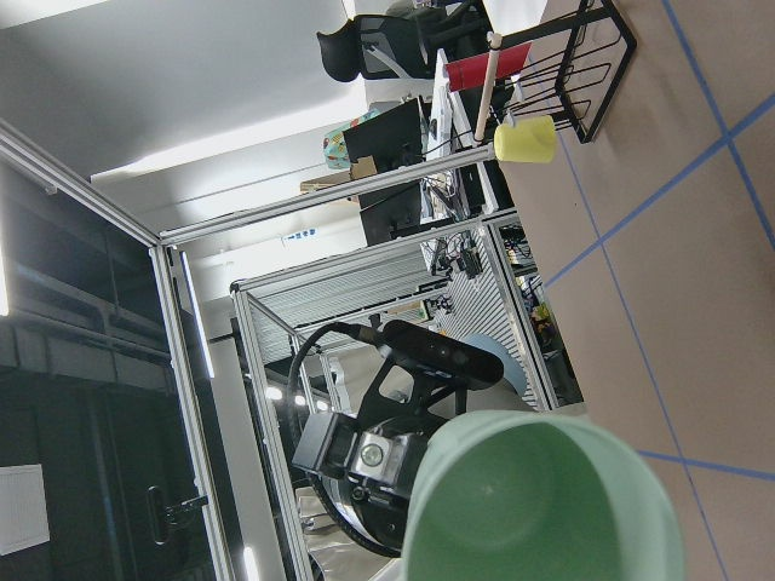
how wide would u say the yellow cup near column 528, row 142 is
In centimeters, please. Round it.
Close to 7 centimeters.

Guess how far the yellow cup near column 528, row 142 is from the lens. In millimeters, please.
Close to 884 millimeters.

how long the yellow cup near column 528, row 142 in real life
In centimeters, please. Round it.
10 centimeters or so.

